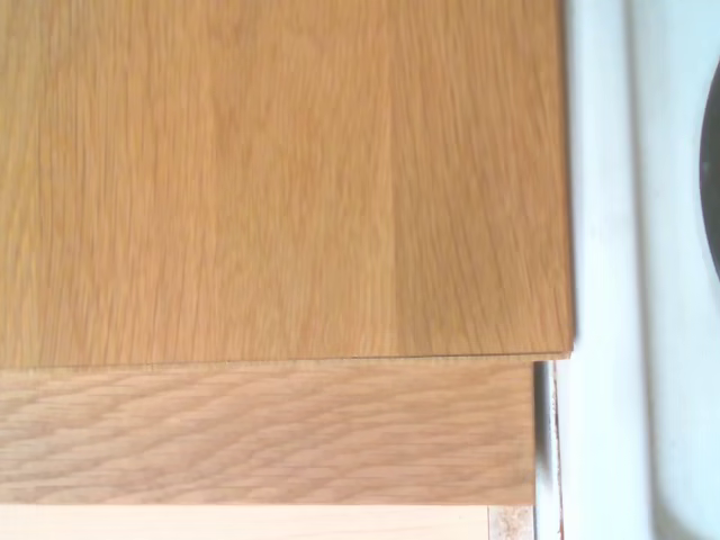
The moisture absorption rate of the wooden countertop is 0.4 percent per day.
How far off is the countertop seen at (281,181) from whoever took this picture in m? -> Around 0.196 m
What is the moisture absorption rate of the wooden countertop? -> 0.4 percent per day
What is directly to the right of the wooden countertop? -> A white stove-like appliance
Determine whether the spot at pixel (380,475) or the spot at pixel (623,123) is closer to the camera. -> The spot at pixel (623,123)
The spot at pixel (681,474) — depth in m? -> Around 0.197 m
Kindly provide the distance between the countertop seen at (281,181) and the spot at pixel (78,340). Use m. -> Around 0.073 m
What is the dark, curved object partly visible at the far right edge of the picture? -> It looks like part of a round, dark burner on a white stove.
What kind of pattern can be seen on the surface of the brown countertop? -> Wood grain lines
